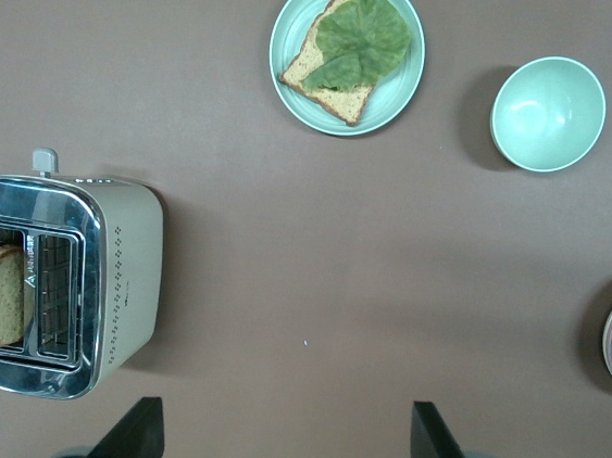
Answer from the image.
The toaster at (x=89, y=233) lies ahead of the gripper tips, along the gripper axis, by 28 centimeters.
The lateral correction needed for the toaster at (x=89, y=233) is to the left.
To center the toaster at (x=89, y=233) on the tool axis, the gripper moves 23 centimeters to the left and 7 centimeters up.
